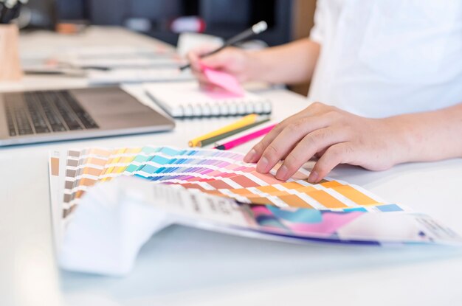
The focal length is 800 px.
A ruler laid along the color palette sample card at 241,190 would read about 35 centimeters.
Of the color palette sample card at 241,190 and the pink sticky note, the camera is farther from the pink sticky note.
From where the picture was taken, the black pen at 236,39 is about 104 centimeters away.
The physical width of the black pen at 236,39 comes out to 1 centimeter.
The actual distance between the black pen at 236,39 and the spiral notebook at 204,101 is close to 13 centimeters.
